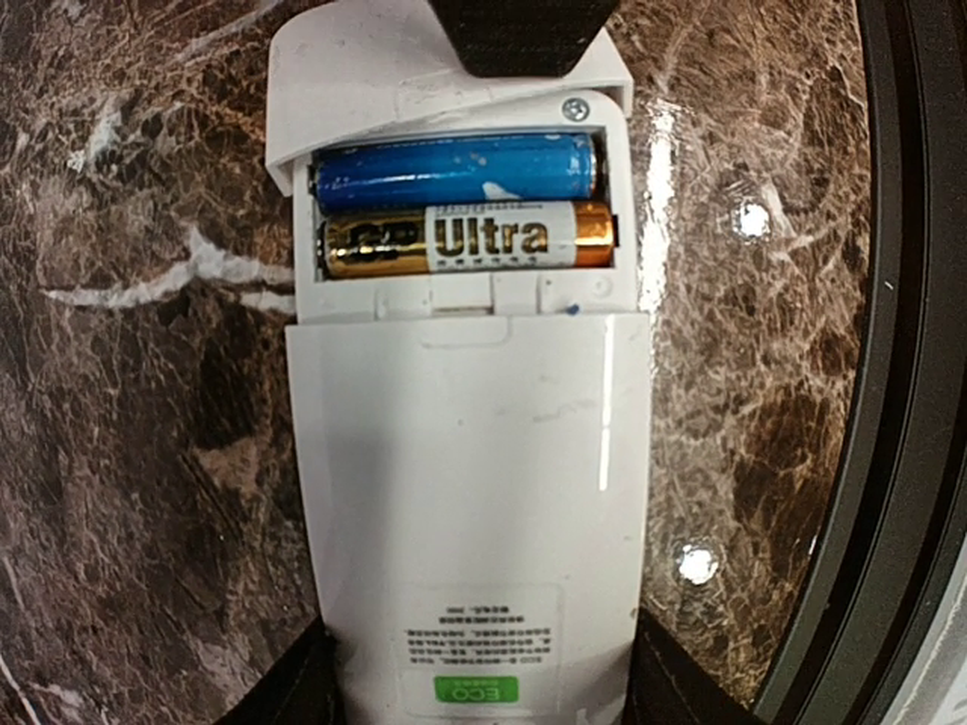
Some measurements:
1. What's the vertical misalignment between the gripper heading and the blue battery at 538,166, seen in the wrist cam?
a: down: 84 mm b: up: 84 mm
b
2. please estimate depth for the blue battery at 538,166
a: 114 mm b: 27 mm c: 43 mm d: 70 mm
d
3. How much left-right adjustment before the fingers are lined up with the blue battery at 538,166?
right: 7 mm
